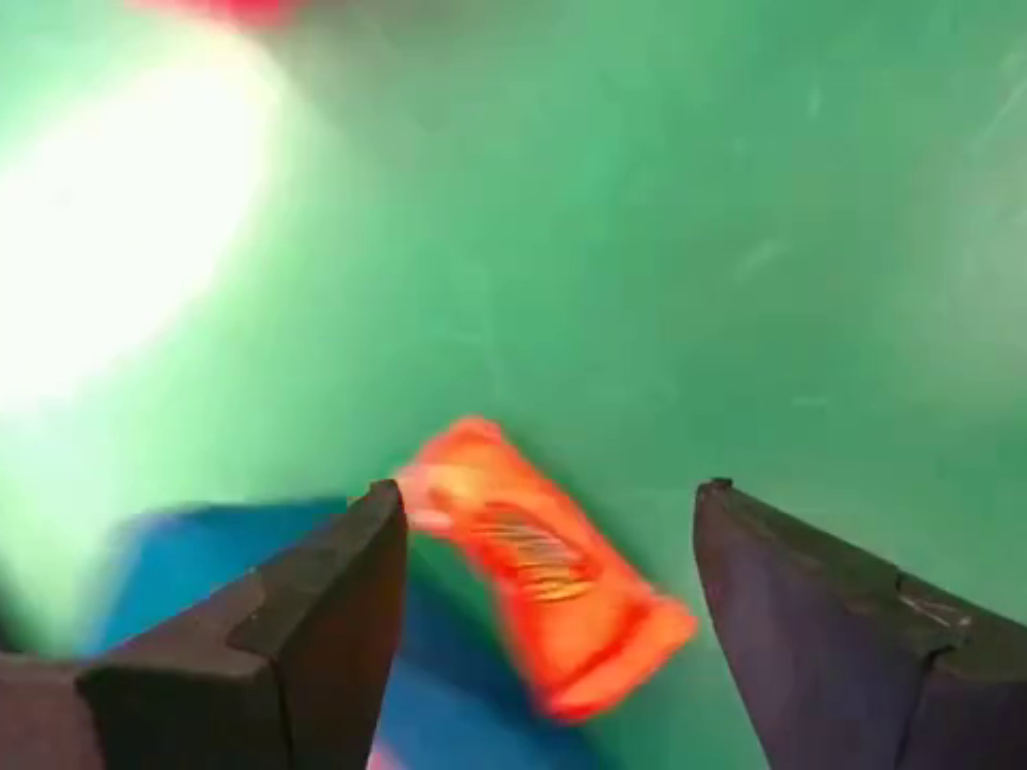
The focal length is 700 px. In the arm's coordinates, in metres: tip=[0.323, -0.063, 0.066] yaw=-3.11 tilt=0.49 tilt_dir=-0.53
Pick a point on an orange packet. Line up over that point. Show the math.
Orange packet: pixel (540, 567)
Going straight down, the gripper lands at: (650, 441)
Error right in the picture ≈ -0.025 m
Error up in the picture ≈ -0.032 m
Picture right, in the arm's axes = (cos(yaw), sin(yaw)) = (cos(-3.11), sin(-3.11)) = (-1.000, -0.032)
Picture up, in the arm's axes = (-sin(yaw), cos(yaw)) = (0.032, -1.000)
Move = error right × picture right + error up × picture up = -0.025 × (-1.000, -0.032) + (-0.032) × (0.032, -1.000) = (0.024, 0.033) m
Target = tip + move = (0.323, -0.063) + (0.024, 0.033) = (0.347, -0.030) m
Distance to move = √(0.024² + 0.033²) = 0.041 m
Lined up before moving (within 0.02 m)? 0.041 ≥ 0.02, so no
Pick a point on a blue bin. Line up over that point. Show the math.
Blue bin: pixel (191, 565)
Going straight down, the gripper lands at: (650, 441)
Error right in the picture ≈ -0.104 m
Error up in the picture ≈ -0.031 m
Picture right, in the arm's axes = (cos(yaw), sin(yaw)) = (cos(-3.11), sin(-3.11)) = (-1.000, -0.032)
Picture up, in the arm's axes = (-sin(yaw), cos(yaw)) = (0.032, -1.000)
Move = error right × picture right + error up × picture up = -0.104 × (-1.000, -0.032) + (-0.031) × (0.032, -1.000) = (0.103, 0.034) m
Target = tip + move = (0.323, -0.063) + (0.103, 0.034) = (0.426, -0.029) m
Distance to move = √(0.103² + 0.034²) = 0.108 m
Lined up before moving (within 0.02 m)? 0.108 ≥ 0.02, so no
